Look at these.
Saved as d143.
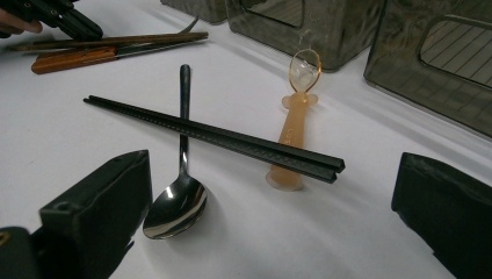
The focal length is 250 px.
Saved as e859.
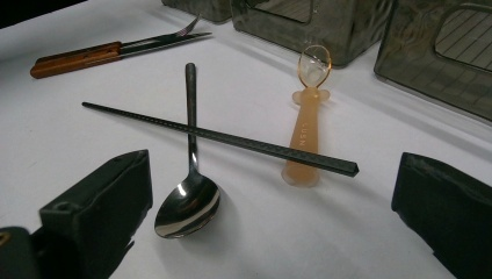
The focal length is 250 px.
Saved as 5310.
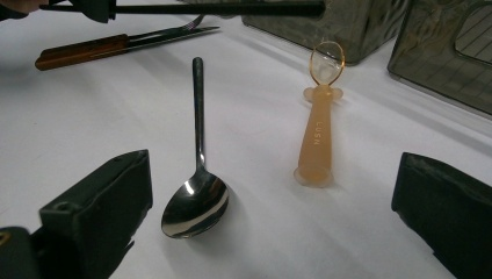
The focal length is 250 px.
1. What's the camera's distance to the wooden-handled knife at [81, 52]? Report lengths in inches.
10.9 in
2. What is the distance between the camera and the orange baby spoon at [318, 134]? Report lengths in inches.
5.9 in
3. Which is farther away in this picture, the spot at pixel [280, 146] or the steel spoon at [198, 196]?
the spot at pixel [280, 146]
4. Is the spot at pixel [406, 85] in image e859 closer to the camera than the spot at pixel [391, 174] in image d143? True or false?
false
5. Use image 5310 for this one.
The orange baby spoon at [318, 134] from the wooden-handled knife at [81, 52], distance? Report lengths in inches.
10.8 in
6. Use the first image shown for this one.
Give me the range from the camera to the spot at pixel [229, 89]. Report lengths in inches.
8.8 in
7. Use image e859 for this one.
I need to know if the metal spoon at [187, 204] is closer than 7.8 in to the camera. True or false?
true
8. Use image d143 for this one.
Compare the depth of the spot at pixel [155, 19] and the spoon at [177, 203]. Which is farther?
the spot at pixel [155, 19]
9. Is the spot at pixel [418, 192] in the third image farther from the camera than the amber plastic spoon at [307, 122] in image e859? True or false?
false
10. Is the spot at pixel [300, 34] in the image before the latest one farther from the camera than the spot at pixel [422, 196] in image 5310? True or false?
true
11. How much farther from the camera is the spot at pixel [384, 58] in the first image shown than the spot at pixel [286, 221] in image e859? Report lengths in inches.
1.9 in
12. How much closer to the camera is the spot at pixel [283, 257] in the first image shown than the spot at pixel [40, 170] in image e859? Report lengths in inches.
2.3 in
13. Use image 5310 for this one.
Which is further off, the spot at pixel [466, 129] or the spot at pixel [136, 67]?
the spot at pixel [136, 67]
